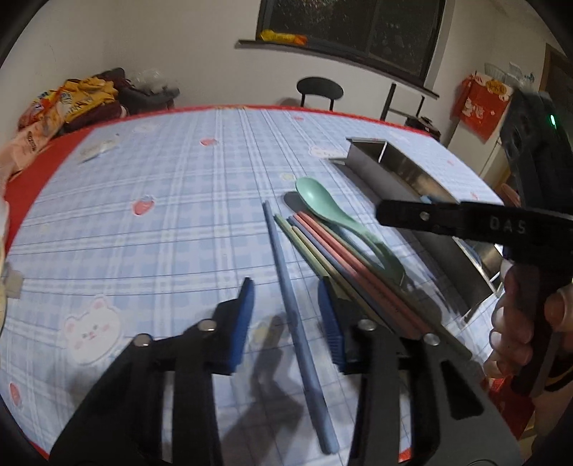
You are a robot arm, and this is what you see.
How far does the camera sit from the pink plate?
I don't see a pink plate.
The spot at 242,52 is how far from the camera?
0.868 m
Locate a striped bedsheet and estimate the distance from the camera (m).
I don't see a striped bedsheet.
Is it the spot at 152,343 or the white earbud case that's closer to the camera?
I can't answer that: there isn't a white earbud case in the photo.
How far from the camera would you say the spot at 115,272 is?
0.143 m
